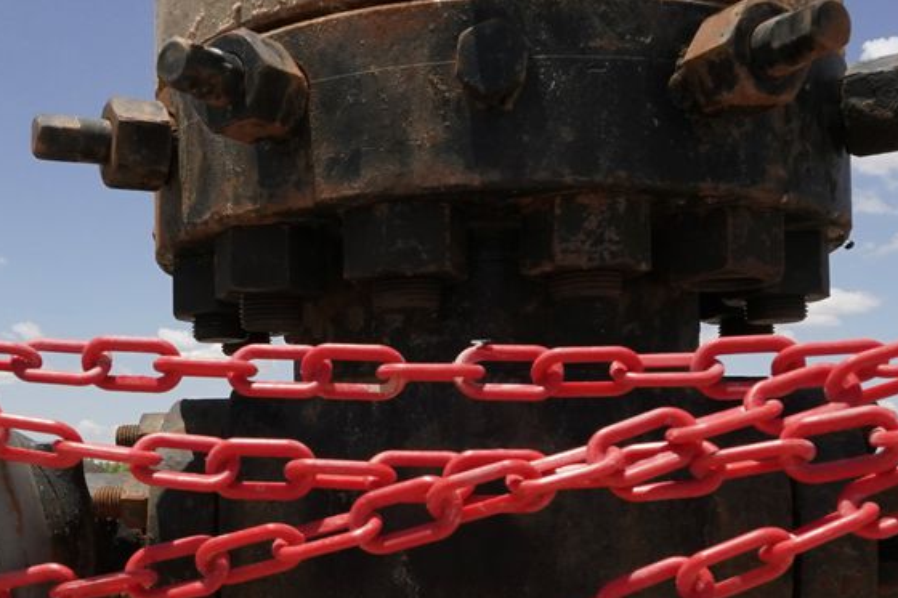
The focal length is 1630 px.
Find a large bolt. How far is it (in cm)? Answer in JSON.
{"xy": [757, 53], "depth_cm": 98.9}
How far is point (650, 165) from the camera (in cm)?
103.5
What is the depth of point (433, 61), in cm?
103.8
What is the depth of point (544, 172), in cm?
102.6
